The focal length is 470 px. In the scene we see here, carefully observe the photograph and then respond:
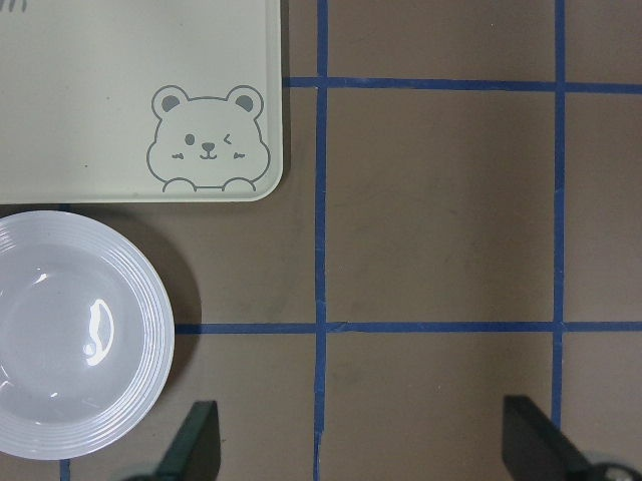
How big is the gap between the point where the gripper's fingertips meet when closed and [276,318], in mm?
302

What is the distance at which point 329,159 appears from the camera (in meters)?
0.45

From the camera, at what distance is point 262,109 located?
447 mm

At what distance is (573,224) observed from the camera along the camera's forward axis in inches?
18.38

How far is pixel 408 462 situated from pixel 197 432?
400 millimetres

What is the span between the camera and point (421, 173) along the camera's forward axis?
1.505ft

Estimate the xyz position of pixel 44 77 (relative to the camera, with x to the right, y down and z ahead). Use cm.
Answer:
(-26.2, -15.4, 43.7)

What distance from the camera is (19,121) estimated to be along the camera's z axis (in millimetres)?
437

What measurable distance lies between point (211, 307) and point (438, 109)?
29.4 cm

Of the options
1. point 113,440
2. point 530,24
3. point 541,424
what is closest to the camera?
point 541,424

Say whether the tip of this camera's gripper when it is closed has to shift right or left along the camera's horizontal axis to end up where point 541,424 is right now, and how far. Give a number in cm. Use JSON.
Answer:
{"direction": "right", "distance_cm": 4.7}

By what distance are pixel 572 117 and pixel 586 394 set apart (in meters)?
0.28

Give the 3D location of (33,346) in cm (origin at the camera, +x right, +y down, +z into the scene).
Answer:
(-27.3, 10.0, 43.9)

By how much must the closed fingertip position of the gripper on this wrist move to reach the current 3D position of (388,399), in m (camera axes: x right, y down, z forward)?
(0.053, 0.100, 0.303)

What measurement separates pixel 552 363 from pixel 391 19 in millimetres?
377

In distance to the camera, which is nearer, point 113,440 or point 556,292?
point 113,440

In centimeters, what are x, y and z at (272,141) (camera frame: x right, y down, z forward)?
(-4.9, -9.5, 44.8)

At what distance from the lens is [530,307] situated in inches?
18.39

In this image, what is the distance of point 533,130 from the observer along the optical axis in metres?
0.46

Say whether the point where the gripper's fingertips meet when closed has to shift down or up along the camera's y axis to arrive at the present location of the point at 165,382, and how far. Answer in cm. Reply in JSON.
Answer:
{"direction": "down", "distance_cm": 7.2}

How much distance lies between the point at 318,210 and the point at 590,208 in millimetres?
273

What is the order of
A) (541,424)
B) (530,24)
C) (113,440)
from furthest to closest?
1. (530,24)
2. (113,440)
3. (541,424)

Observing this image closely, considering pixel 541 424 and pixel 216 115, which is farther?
pixel 216 115

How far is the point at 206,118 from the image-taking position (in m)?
0.45

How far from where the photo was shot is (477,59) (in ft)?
1.50

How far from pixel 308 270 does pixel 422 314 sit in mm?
122
